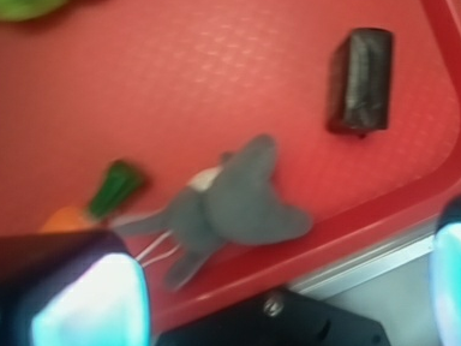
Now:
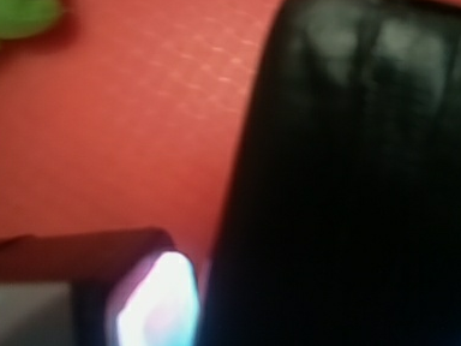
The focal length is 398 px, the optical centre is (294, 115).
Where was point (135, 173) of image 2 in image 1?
[166, 79]
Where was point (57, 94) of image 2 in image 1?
[107, 32]
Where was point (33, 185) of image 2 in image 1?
[96, 94]
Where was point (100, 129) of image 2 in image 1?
[139, 52]
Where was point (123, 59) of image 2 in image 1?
[149, 4]
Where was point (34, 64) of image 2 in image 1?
[89, 13]
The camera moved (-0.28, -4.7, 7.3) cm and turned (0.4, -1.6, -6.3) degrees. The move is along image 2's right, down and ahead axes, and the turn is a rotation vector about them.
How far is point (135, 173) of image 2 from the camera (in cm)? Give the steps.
Same point in image 1: (166, 79)
Lens distortion: small
Corrected for the turn = (166, 79) rotated by (-0.4, 1.6, 6.3) degrees = (183, 69)
Parallax in y = 69 - 173 = -104 px
Pixels from centre = 69 - 115 = -46 px
Depth = (focal length × move down - pixels from centre × move ahead) / parallax = (398 × (-4.7) - (-46) × 7.3) / (-104) = (-1870.6 - (-335.8)) / (-104) = -1534.8 / (-104) = 14.8 cm
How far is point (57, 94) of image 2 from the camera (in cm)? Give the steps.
Same point in image 1: (107, 32)
Lens distortion: too large to triangulate
Depth by eye ≈ 14.3 cm
